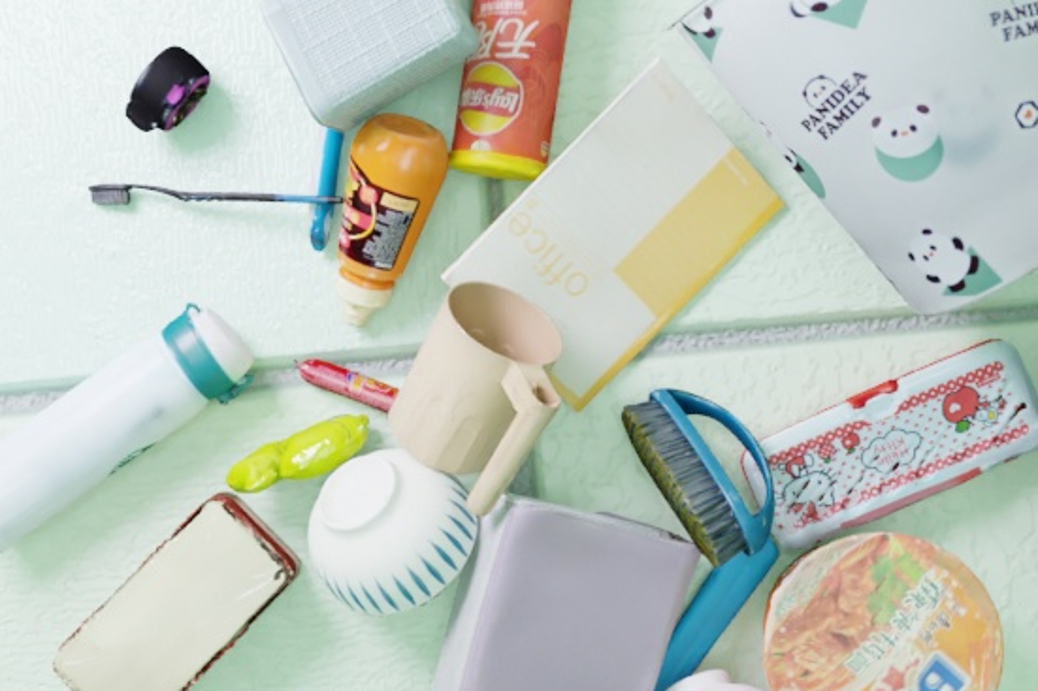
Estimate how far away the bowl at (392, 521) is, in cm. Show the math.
Edge pixels: (306, 535), (477, 535)
Real span across the view ≈ 11.4 cm
Span in pixels = 477 - 306 = 171 px
Focal length ≈ 1730 px
Distance from the camera = focal length · real span / span in pixels = 1730 · 11.4 / 171 = 115.3 cm
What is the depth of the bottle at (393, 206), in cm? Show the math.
Edge pixels: (433, 127), (350, 322)
Real span across the view ≈ 14.5 cm
Span in pixels = √((433 - 350)² + (322 - 127)²) = 212 px
Distance from the camera = focal length · real span / span in pixels = 1730 · 14.5 / 212 = 118.3 cm
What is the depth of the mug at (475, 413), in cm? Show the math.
Edge pixels: (533, 303), (432, 468)
Real span across the view ≈ 12.6 cm
Span in pixels = √((533 - 432)² + (468 - 303)²) = 193 px
Distance from the camera = focal length · real span / span in pixels = 1730 · 12.6 / 193 = 112.9 cm
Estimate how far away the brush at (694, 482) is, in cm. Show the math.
Edge pixels: (656, 391), (761, 548)
Real span across the view ≈ 12.6 cm
Span in pixels = √((761 - 656)² + (548 - 391)²) = 189 px
Distance from the camera = focal length · real span / span in pixels = 1730 · 12.6 / 189 = 115.3 cm
